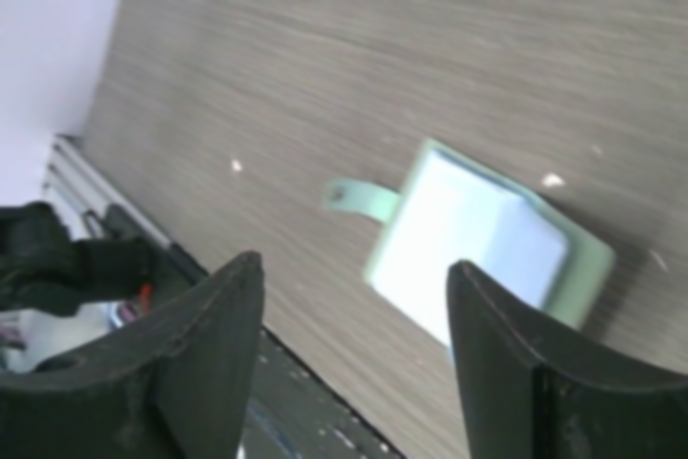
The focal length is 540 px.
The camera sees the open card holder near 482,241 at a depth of 30.0 centimeters.
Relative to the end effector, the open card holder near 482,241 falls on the right.
